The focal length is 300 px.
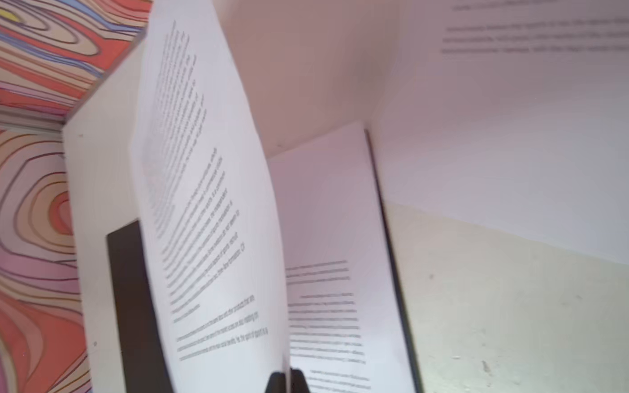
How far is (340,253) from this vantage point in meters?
0.26

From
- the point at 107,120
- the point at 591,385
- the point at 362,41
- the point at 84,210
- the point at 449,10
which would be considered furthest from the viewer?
the point at 84,210

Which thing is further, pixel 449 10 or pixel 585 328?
pixel 449 10

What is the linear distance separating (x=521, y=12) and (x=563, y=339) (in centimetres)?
18.4

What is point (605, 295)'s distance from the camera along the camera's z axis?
18.0 centimetres

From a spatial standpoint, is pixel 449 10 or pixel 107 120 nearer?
pixel 449 10

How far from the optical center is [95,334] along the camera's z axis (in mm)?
522

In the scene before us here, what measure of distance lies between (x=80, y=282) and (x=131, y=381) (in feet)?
0.78

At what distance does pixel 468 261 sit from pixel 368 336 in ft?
0.31

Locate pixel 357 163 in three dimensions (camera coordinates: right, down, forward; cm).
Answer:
(3.3, -2.4, 25.3)

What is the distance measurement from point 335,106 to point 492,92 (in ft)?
0.37

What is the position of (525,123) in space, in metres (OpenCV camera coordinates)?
(0.126, -0.041, 0.200)

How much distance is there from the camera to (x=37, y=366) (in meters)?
0.52

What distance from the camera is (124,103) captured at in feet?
1.50

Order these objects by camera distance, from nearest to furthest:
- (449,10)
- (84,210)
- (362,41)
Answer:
(449,10) < (362,41) < (84,210)

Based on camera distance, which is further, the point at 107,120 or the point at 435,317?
the point at 107,120

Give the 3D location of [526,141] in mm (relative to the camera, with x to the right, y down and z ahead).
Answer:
(127, -30, 200)

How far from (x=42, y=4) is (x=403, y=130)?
0.50m

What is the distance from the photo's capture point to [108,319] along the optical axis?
1.616ft

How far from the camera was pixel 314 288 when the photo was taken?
0.27m

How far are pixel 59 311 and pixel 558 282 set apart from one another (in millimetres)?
796

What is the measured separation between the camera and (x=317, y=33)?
27.7 cm

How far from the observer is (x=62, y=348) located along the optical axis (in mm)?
557
